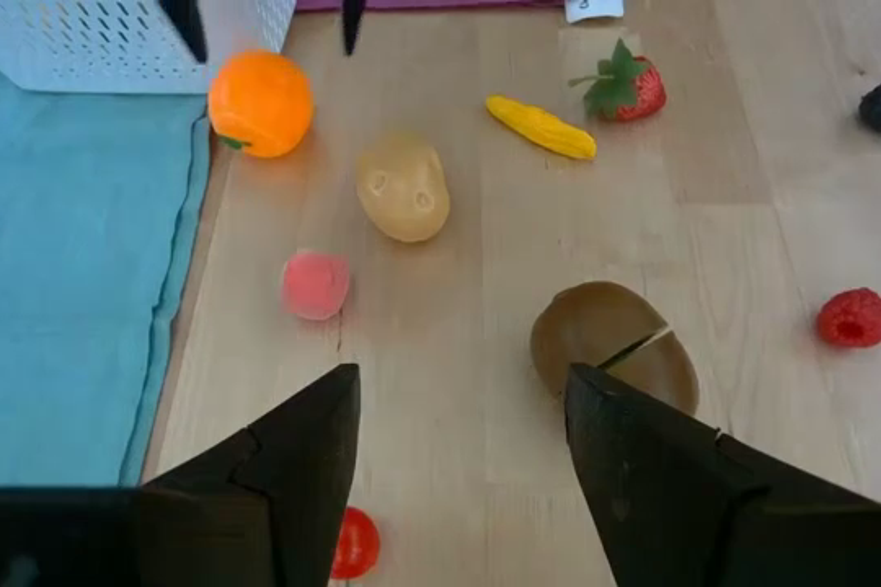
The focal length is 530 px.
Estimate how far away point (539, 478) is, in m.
0.208
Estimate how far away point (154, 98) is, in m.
0.314
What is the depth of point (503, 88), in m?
0.298
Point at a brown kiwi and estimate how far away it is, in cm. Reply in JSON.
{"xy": [614, 344], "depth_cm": 18.7}
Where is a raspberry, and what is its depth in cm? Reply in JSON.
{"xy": [854, 318], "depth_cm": 21.0}
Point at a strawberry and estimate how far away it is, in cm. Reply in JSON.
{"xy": [622, 88], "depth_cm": 26.1}
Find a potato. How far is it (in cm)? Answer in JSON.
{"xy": [402, 188], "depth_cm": 23.7}
